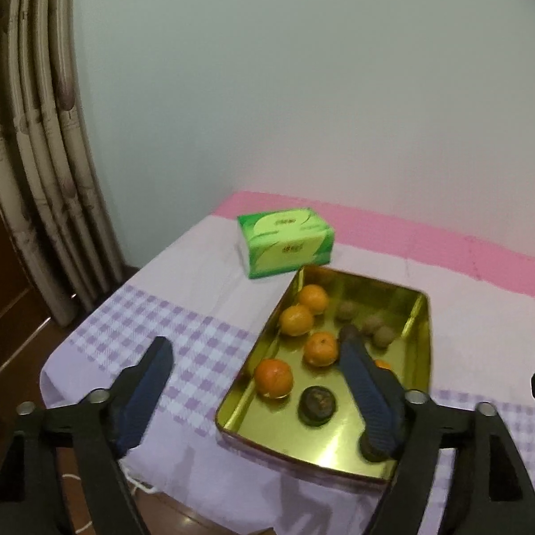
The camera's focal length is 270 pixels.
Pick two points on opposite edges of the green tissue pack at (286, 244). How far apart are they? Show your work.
True size ≈ 9.8 cm
Endpoints: (282, 210), (290, 270)
Size in pixels = √((290 - 282)² + (270 - 210)²) = 61 px
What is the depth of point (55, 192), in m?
0.779
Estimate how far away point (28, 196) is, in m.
0.697
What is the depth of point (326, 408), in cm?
22.7
